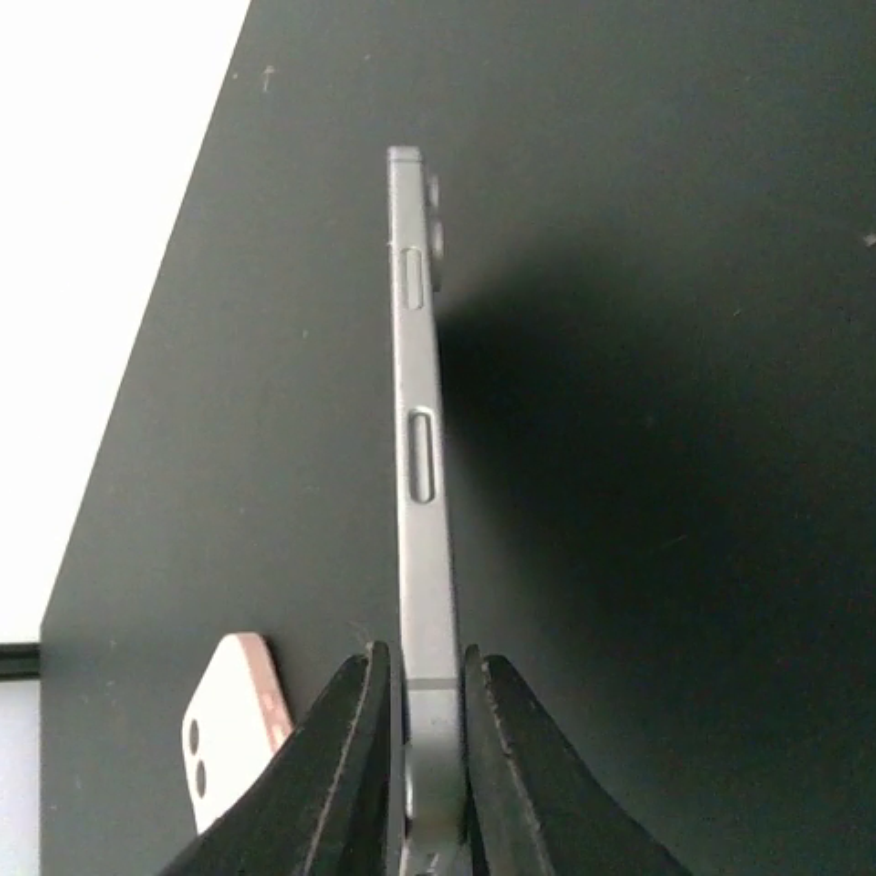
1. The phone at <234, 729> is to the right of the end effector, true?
No.
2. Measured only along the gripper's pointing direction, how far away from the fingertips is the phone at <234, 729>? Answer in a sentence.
The forward offset of the phone at <234, 729> from the gripper's fingertips along the gripper's axis is 12.0 centimeters.
